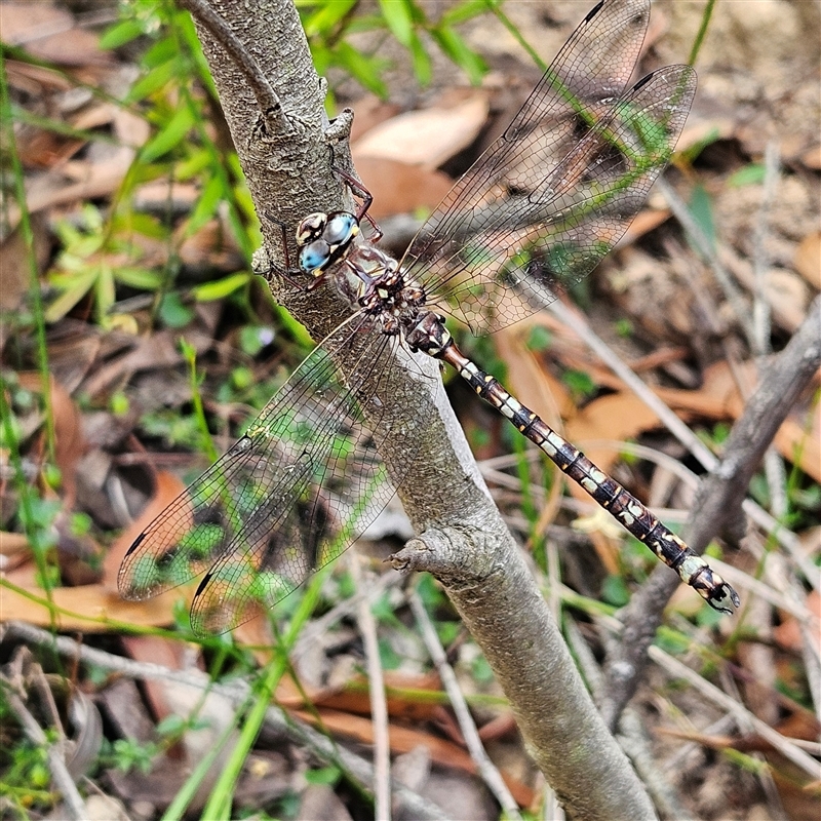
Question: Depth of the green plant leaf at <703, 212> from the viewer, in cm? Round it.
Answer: 26cm

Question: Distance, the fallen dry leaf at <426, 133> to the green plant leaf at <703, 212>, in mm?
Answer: 55mm

